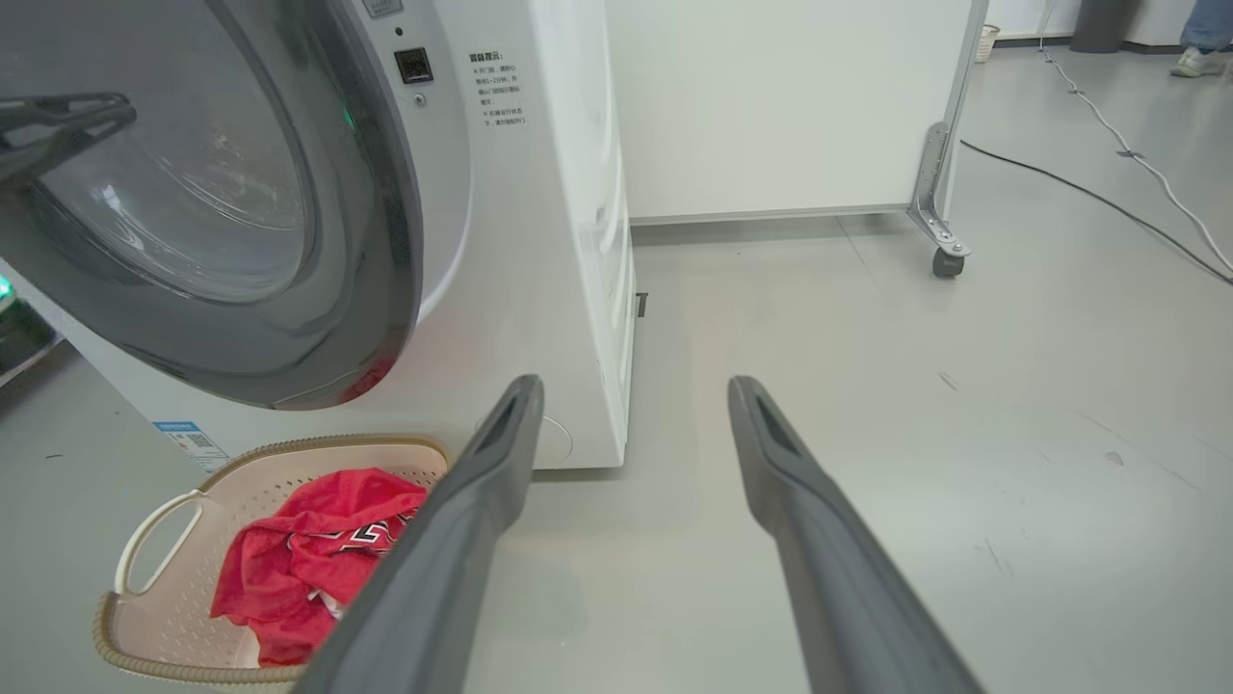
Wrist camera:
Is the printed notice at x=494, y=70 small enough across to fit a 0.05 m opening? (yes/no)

Yes

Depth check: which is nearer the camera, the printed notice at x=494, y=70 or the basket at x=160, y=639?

The printed notice

